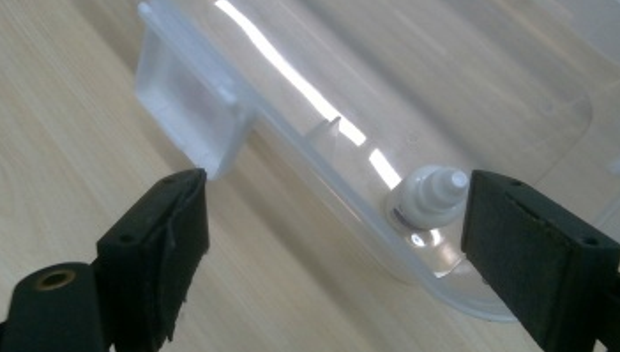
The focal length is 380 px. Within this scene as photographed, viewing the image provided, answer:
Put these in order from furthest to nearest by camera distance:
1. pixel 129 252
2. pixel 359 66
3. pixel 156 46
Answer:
pixel 359 66, pixel 156 46, pixel 129 252

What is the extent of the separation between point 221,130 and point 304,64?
105 millimetres

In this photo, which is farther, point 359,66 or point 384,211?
point 359,66

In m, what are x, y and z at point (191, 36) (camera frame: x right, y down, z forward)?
(-0.047, -0.056, 0.150)

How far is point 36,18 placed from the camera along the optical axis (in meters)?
0.264

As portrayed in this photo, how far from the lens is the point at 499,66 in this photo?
257 millimetres

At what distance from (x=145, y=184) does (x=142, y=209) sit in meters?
0.177

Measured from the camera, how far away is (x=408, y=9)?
0.265m

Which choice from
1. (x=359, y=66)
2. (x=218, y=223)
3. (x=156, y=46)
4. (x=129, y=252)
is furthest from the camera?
(x=359, y=66)

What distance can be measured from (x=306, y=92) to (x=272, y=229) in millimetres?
91

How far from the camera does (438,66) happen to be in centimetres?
25.6

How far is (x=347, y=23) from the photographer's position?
0.861ft

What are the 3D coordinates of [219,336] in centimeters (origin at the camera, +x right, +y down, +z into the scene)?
(-5.2, 9.2, 22.0)

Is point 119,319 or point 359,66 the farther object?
point 359,66

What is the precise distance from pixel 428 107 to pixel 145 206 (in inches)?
8.30

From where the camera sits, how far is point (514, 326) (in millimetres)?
224

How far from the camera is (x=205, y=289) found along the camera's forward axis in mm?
226

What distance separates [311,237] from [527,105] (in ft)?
0.538

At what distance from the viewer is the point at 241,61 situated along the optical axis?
25.6cm

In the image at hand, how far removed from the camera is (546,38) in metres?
0.261

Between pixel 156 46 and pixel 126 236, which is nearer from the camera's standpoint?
pixel 126 236

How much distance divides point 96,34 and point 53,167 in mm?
97

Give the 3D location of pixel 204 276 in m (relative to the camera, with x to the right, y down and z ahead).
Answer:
(-0.063, 0.060, 0.227)
